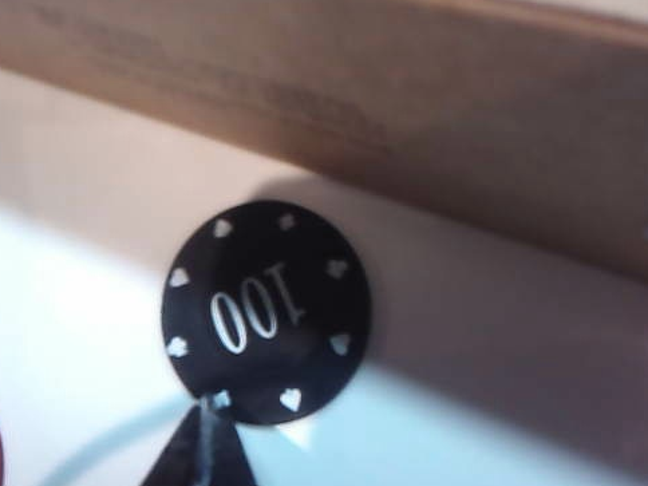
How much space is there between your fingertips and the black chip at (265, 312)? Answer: 1.9 cm
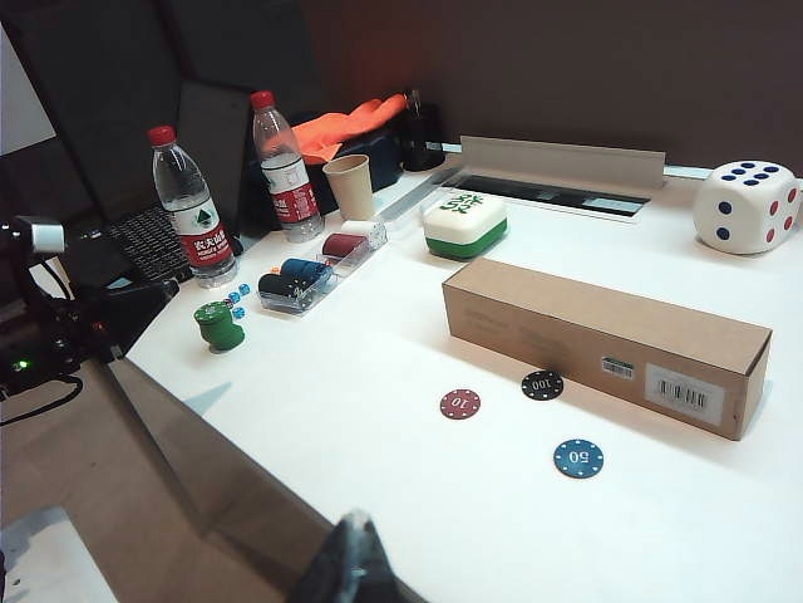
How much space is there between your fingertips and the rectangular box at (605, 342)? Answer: 43.0 cm
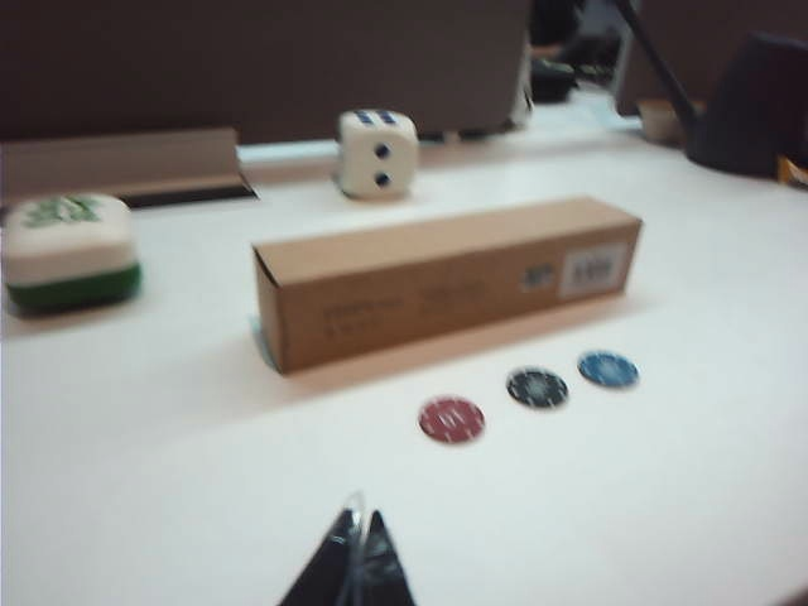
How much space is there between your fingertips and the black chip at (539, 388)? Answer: 28.5 cm
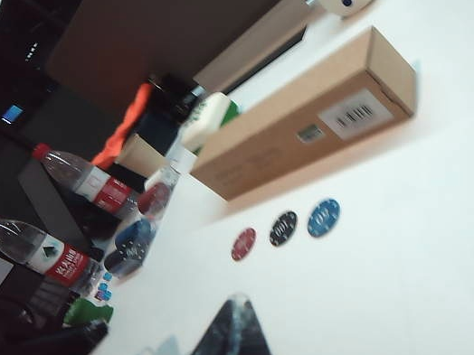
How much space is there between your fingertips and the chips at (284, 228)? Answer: 32.0 cm
